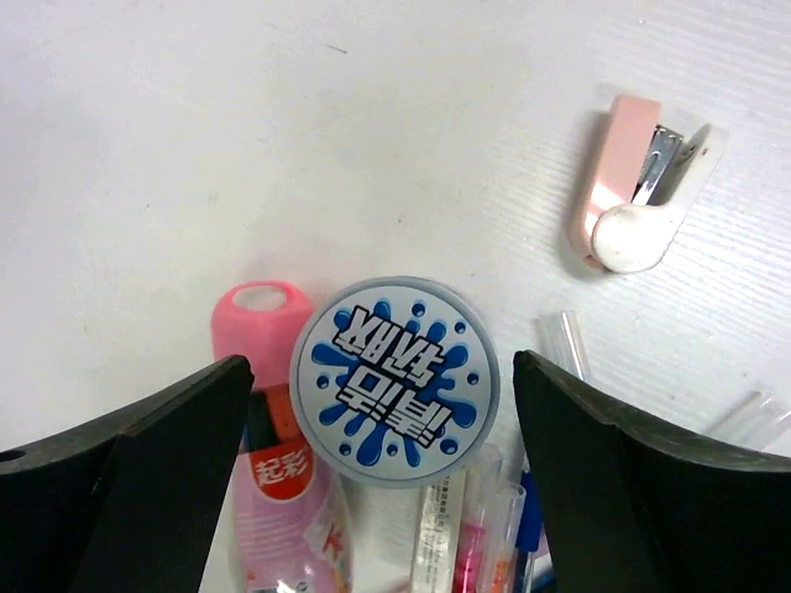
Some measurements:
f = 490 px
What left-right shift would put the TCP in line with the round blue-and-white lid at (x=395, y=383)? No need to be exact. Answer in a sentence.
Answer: To be in line with the round blue-and-white lid at (x=395, y=383), the fingertips should slide 5 mm right.
